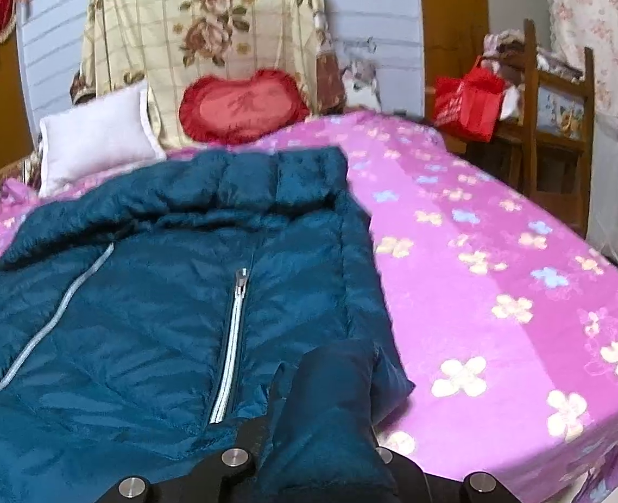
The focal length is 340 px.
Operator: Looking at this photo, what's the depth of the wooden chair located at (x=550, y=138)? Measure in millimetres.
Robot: That's 912 mm.
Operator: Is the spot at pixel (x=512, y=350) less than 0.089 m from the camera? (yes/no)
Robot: No.
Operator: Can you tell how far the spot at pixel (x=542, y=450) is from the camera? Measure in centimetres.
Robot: About 13.2 cm.
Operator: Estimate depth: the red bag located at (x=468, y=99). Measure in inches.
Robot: Somewhere near 40.4 in.
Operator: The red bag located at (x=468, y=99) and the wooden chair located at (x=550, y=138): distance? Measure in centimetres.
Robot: I get 32.4 cm.
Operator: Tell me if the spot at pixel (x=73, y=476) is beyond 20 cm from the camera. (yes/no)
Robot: No.
